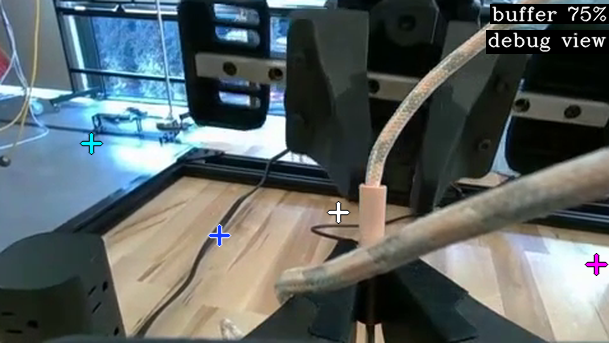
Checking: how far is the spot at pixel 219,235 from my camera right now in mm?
589 mm.
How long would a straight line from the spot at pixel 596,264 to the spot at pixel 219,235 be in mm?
517 mm.
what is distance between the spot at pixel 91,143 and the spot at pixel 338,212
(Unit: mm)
3159 mm.
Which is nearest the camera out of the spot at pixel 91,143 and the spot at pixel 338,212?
The spot at pixel 338,212.
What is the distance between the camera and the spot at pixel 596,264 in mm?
519 mm.
